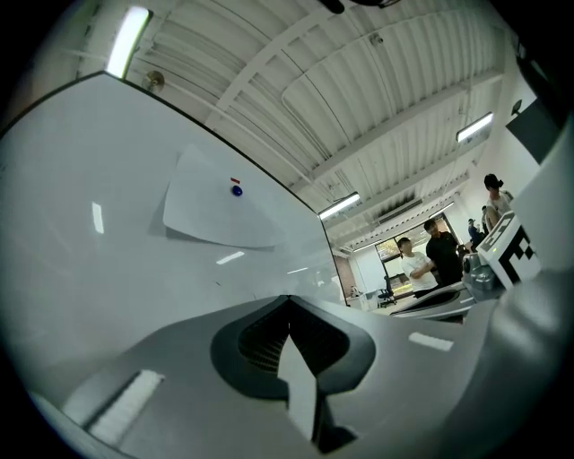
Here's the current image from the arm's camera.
What's the distance between the point at (346, 263) and the point at (186, 242)? Report lengths in cm. Just the number.
644.6
How far is it from the point at (166, 254) over to the point at (205, 157)? Report lengths in cm. Just the number.
24.9
Is the distance from the camera to the point at (372, 290) smaller than the distance from the camera to the point at (166, 254)? (Y/N)
N
